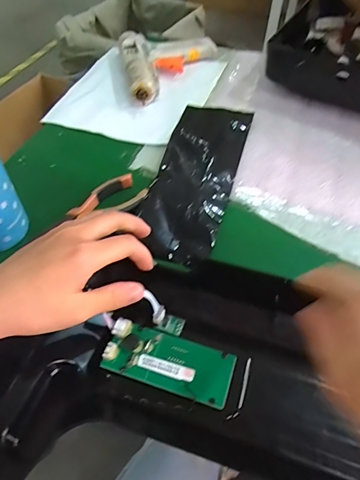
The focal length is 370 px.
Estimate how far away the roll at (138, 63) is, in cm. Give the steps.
Edge pixels: (127, 30), (149, 103)
Physical size ≈ 12.3 cm
Size in the image = √((149 − 127)² + (103 − 30)²) = 76 px
Distance = focal length × physical size ÷ size in the image = 370 × 12.3 ÷ 76 = 59.9 cm
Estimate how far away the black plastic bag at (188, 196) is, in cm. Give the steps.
Edge pixels: (214, 108), (164, 260)
Physical size ≈ 20.3 cm
Size in the image = √((214 − 164)² + (260 − 108)²) = 160 px
Distance = focal length × physical size ÷ size in the image = 370 × 20.3 ÷ 160 = 46.9 cm
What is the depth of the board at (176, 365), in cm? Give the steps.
Edge pixels: (108, 342), (230, 384)
Physical size ≈ 11.3 cm
Size in the image = √((230 − 108)² + (384 − 342)²) = 129 px
Distance = focal length × physical size ÷ size in the image = 370 × 11.3 ÷ 129 = 32.4 cm
